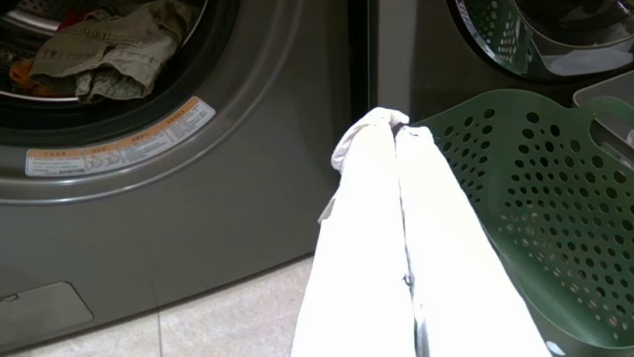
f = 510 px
Seen from the camera, the khaki garment near (113, 47) lies at a depth of 645 millimeters.
From the viewpoint of this photo, the point at (30, 266) is 685 millimeters away.
The distance from the camera to the basket near (587, 207) is 692 millimeters.
